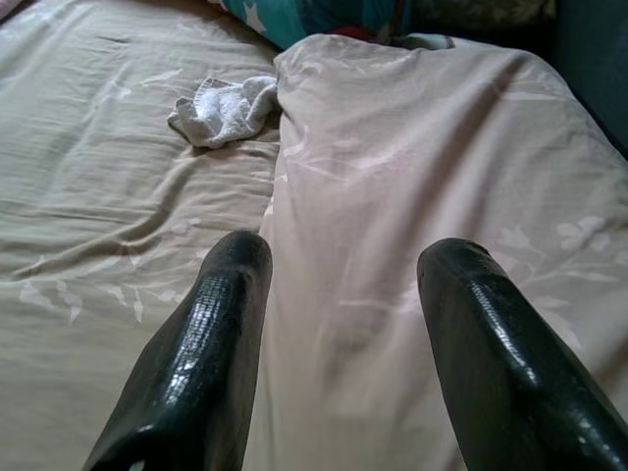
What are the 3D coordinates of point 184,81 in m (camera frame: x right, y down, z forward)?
(-0.219, -0.255, 0.651)

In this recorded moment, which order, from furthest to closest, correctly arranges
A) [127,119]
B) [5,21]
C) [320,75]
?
[5,21]
[127,119]
[320,75]

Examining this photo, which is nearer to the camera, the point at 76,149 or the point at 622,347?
the point at 622,347

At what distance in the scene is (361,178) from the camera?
14.49 inches

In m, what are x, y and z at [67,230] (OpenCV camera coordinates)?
(-0.277, -0.006, 0.434)

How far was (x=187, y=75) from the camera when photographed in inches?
26.22

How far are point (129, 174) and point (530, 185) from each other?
46.2 cm

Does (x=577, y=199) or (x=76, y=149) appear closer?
(x=577, y=199)

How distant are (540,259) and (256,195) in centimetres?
32.8

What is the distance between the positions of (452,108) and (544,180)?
0.138m

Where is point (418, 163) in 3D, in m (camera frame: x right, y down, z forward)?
(0.098, -0.070, 0.381)

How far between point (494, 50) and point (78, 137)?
592 millimetres

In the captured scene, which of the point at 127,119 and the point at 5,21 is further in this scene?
the point at 5,21

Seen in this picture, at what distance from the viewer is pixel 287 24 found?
0.634 meters

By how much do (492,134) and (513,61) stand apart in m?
0.179

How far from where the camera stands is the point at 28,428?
29.8cm

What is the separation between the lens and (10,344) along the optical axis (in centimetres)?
34.0

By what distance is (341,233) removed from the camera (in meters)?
0.318

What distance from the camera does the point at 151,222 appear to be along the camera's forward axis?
1.496 ft

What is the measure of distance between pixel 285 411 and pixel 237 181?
34.9 cm

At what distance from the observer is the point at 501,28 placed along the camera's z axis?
79.8cm

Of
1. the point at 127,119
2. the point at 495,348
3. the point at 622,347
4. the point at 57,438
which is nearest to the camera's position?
the point at 495,348

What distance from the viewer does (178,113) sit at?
1.793 feet
